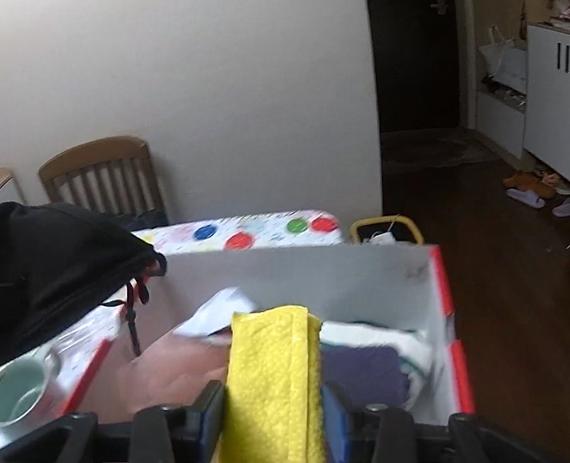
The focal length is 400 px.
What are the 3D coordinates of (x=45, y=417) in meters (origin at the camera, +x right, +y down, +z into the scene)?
(-0.219, 0.160, 0.291)

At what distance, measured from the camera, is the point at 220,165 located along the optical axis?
1.32 meters

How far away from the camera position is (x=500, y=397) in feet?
3.39

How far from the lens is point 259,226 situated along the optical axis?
612 millimetres

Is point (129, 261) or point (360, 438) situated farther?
point (129, 261)

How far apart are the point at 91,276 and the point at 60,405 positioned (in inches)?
9.57

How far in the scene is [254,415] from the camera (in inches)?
4.76

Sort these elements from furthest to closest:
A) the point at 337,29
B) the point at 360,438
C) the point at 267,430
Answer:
the point at 337,29, the point at 267,430, the point at 360,438

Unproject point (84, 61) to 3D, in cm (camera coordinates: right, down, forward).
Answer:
(-60.9, -55.4, 107.4)

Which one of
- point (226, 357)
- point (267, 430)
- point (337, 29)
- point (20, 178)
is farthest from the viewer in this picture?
point (20, 178)

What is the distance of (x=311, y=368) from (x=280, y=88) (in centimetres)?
117.8

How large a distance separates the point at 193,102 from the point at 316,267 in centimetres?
98.7

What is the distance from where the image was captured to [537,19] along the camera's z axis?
68.15 inches

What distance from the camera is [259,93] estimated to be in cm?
120.7

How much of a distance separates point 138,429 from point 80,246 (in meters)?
0.11

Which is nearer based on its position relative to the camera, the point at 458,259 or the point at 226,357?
the point at 226,357

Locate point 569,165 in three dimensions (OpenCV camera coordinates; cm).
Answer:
(148.3, -40.8, 173.0)

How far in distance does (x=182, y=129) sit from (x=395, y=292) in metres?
1.04

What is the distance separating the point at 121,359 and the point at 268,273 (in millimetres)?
157

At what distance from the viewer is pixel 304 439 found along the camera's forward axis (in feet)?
0.37

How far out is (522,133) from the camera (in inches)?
84.64

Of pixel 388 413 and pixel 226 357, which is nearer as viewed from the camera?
pixel 388 413

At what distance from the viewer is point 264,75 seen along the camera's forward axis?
3.865 feet
